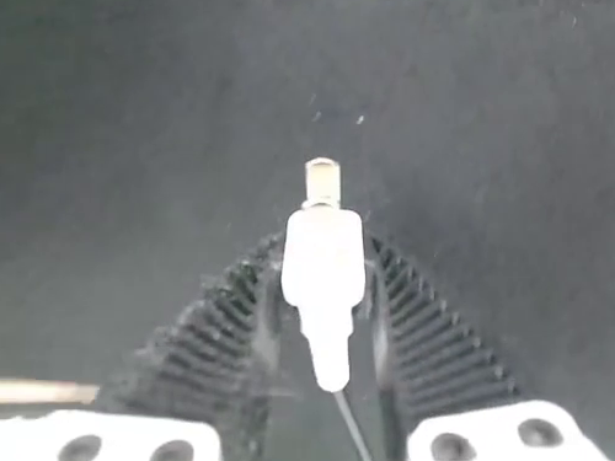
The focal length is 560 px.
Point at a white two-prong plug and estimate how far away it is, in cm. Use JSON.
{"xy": [324, 263], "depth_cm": 11.3}
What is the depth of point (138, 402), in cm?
8.0
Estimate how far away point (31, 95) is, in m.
0.143
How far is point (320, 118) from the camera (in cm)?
15.6
